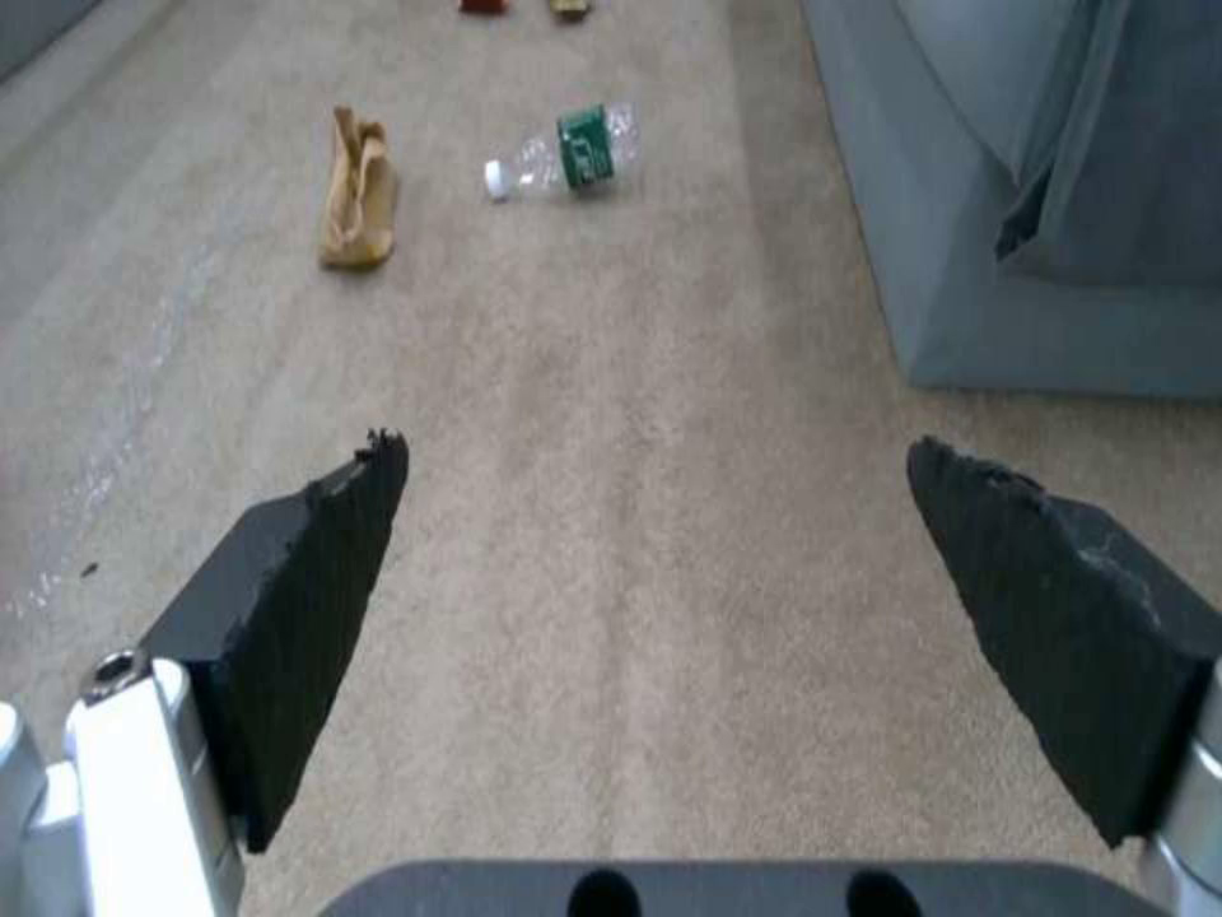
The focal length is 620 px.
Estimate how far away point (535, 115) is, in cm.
83.5
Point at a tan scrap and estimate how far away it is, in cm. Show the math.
Location: (359, 190)
Opposite edges: (329, 186), (397, 193)
Apparent size = √((397 - 329)² + (193 - 186)²) = 68 px
Physical size ≈ 7.3 cm
Distance from the camera = focal length · physical size / apparent size = 620 · 7.3 / 68 = 66.6 cm
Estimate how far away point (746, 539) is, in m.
0.477
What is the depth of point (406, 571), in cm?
47.3
